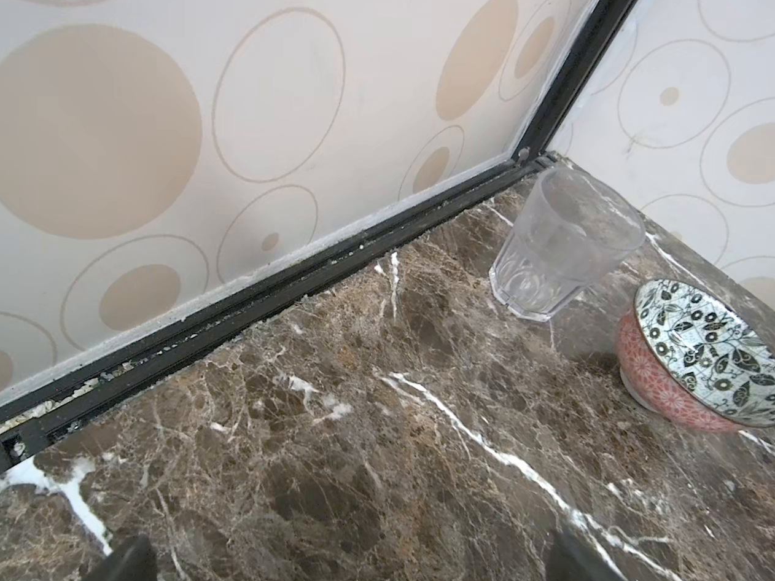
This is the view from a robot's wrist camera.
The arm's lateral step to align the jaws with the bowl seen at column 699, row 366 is 28.8cm to the right.
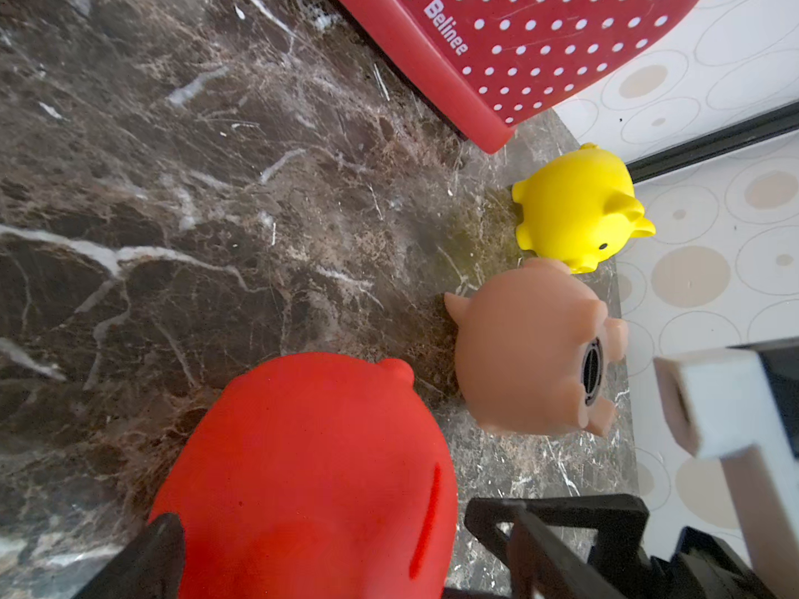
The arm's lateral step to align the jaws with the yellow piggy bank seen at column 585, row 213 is 23.5cm to the right.
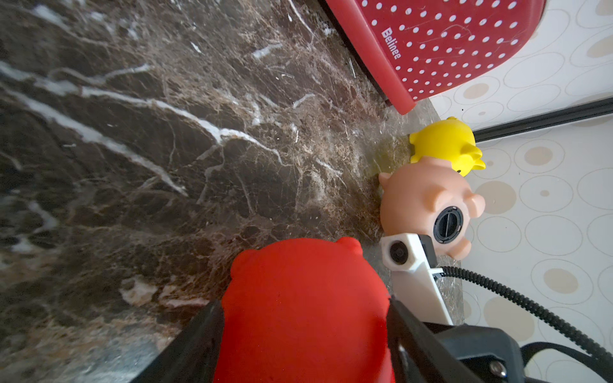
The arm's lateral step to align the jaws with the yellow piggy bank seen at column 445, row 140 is 26.1cm to the right.
